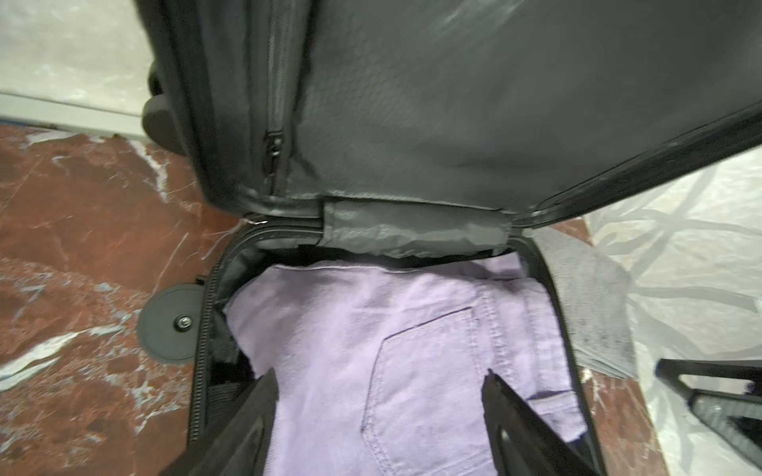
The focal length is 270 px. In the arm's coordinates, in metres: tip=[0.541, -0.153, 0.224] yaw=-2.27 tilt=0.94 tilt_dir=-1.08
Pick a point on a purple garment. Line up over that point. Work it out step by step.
Purple garment: at (382, 344)
Where the gripper would land: (301, 372)
Offset right in the image ≈ 0.075 m
Offset up in the image ≈ 0.018 m
Image right, in the arm's axes = (cos(yaw), sin(yaw)) = (cos(-2.27), sin(-2.27)) = (-0.644, -0.765)
Image up, in the arm's axes = (-sin(yaw), cos(yaw)) = (0.765, -0.644)
Move = offset right · image right + offset up · image up = 0.075 · (-0.644, -0.765) + 0.018 · (0.765, -0.644) = (-0.035, -0.069) m
Target = tip + move = (0.541, -0.153) + (-0.035, -0.069) = (0.506, -0.222) m
Distance to move = √((-0.035)² + (-0.069)²) = 0.077 m
Lined up before the move (within 0.02 m)? 0.077 ≥ 0.02, so no
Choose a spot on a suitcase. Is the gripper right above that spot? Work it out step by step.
Suitcase: at (398, 133)
Where the gripper would land: (301, 372)
Offset right in the image ≈ 0.025 m
Offset up in the image ≈ 0.131 m
Image right, in the arm's axes = (cos(yaw), sin(yaw)) = (cos(-2.27), sin(-2.27)) = (-0.644, -0.765)
Image up, in the arm's axes = (-sin(yaw), cos(yaw)) = (0.765, -0.644)
Move = offset right · image right + offset up · image up = 0.025 · (-0.644, -0.765) + 0.131 · (0.765, -0.644) = (0.084, -0.103) m
Target = tip + move = (0.541, -0.153) + (0.084, -0.103) = (0.625, -0.256) m
Distance to move = √(0.084² + (-0.103)²) = 0.133 m
Lined up (within 0.02 m)? 0.133 ≥ 0.02, so no
